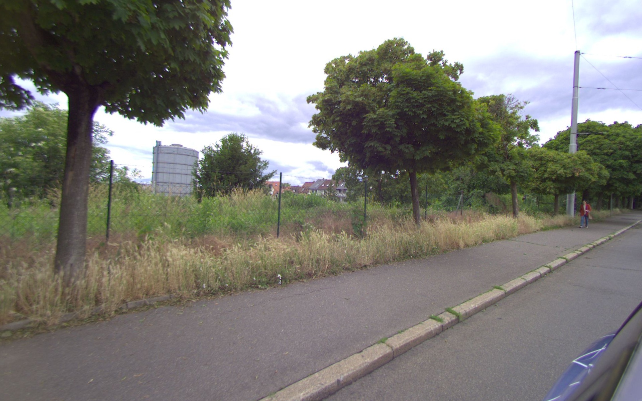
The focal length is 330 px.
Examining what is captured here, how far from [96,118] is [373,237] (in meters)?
5.52

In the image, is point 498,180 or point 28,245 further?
point 498,180

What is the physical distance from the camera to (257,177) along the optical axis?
14.4 metres

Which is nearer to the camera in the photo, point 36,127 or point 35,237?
point 35,237

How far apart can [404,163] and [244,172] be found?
7549 mm

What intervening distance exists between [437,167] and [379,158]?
7.79ft

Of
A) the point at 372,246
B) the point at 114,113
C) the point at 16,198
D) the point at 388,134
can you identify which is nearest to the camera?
the point at 114,113

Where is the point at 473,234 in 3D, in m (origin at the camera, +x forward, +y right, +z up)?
(9.86, 4.65, -1.09)

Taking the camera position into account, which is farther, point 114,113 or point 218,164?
point 218,164

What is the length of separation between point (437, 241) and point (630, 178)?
21737 mm

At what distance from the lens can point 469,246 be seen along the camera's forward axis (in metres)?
9.28

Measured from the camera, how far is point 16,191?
1070 cm

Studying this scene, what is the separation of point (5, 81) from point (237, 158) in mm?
10217

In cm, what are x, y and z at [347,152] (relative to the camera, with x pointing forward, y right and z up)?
(893, 83, 116)

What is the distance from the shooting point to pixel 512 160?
46.4 ft

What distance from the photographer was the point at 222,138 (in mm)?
13900

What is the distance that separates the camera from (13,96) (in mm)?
3832

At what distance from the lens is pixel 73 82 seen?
11.1ft

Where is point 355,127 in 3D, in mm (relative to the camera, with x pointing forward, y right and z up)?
(7875, 931, 1582)

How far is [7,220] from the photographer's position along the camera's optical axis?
4948 millimetres

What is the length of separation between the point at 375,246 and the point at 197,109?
4154 mm

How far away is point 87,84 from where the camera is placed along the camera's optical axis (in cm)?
350

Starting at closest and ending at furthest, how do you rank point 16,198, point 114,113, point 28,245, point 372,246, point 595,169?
point 114,113 < point 28,245 < point 372,246 < point 16,198 < point 595,169
